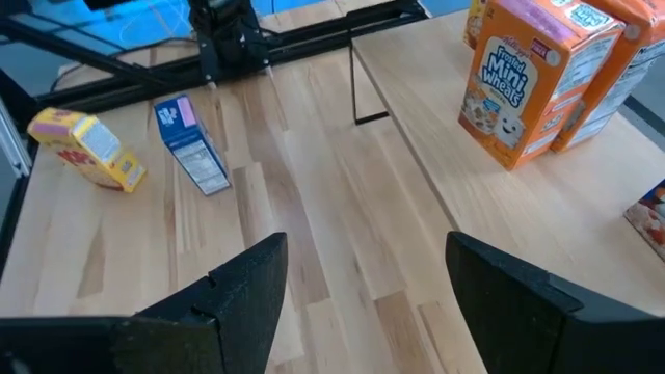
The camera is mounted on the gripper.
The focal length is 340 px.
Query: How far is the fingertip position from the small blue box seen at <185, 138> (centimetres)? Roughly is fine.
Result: 35 centimeters
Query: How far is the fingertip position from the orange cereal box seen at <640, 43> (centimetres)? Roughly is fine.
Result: 23 centimeters
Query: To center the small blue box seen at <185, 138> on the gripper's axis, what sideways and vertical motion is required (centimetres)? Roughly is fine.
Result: 19 centimeters to the left and 3 centimeters down
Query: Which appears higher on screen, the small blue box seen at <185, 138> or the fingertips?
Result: the small blue box seen at <185, 138>
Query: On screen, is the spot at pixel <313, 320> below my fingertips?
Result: yes
